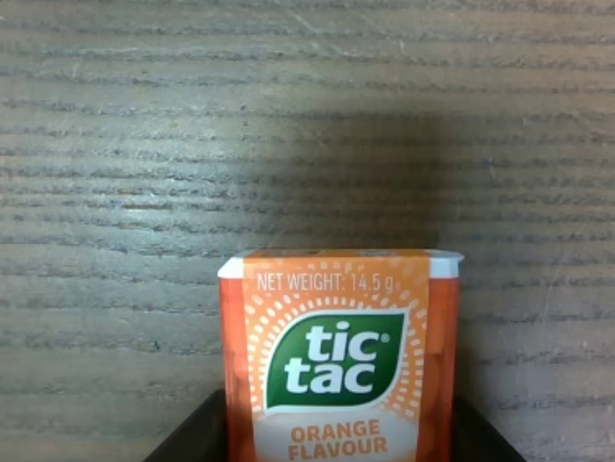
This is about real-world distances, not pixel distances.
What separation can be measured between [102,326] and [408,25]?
2.97 inches

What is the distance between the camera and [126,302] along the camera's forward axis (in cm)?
9.5

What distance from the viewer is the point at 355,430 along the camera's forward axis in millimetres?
72

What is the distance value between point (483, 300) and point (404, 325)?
0.102ft

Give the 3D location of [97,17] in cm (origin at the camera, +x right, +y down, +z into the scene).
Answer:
(-3.5, -3.6, 9.0)

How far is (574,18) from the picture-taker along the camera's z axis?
0.300 ft

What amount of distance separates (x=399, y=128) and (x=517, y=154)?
2.2 centimetres

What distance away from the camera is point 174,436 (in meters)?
0.08

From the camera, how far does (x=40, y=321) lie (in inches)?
3.73

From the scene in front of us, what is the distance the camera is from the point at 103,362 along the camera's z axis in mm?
95

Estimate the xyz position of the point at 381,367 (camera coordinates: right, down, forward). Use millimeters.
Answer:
(10, 18, 71)

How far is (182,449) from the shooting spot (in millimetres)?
75

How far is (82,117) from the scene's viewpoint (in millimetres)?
93

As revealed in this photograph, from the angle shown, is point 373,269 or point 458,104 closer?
point 373,269

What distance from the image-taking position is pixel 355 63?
3.61 inches

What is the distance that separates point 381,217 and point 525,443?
0.05 metres

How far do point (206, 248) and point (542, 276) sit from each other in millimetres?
61

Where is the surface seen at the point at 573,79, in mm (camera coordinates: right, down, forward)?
(47, -27, 92)

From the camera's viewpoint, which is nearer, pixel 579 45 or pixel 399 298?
pixel 399 298

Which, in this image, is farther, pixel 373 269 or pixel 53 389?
pixel 53 389
